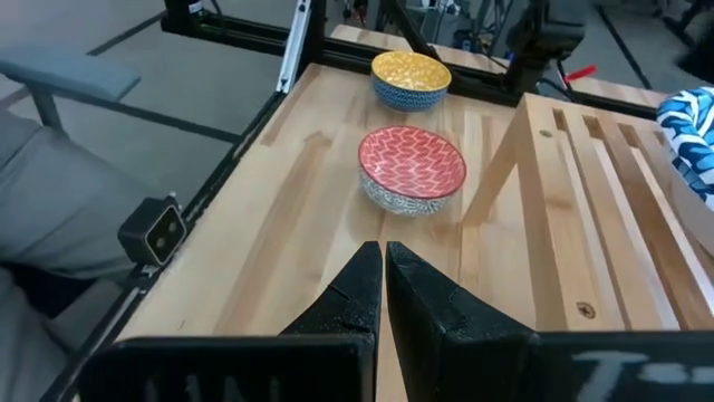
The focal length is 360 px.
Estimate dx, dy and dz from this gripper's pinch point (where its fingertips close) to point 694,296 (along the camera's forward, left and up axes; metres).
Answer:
(0.066, -0.155, -0.028)

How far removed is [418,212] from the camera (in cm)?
37.8

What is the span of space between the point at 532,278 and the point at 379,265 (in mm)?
147

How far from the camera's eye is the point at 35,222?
0.575m

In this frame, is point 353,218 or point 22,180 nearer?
point 353,218

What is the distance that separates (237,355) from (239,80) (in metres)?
2.332

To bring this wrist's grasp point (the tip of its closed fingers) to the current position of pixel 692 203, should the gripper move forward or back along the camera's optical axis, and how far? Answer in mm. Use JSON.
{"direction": "forward", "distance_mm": 70}

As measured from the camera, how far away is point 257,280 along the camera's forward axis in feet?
1.114

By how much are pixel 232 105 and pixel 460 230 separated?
1.834 meters

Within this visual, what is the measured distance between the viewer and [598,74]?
2.871 m

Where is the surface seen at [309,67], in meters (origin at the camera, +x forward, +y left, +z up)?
(0.631, 0.078, 0.231)

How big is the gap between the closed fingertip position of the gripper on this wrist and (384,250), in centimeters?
25.2

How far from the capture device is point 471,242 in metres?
0.395

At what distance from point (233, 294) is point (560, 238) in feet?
0.869

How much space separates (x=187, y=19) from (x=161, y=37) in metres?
2.204

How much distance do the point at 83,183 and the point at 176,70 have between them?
70.97 inches

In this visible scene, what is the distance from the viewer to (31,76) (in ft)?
2.261

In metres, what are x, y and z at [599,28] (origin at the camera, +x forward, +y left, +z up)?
(3.627, -2.474, 1.736)

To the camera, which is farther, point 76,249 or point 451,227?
point 76,249

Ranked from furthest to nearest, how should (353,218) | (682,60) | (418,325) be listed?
(682,60) > (353,218) > (418,325)

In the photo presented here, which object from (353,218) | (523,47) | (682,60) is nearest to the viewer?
(353,218)

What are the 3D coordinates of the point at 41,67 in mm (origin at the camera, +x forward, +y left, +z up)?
(688, 598, 254)

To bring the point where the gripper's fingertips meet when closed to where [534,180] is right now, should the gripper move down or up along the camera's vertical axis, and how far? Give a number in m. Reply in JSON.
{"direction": "up", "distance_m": 0.032}

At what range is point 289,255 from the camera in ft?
1.192

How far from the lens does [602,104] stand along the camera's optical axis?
0.638 meters

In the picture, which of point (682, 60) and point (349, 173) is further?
point (682, 60)

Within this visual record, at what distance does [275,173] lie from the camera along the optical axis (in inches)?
17.31
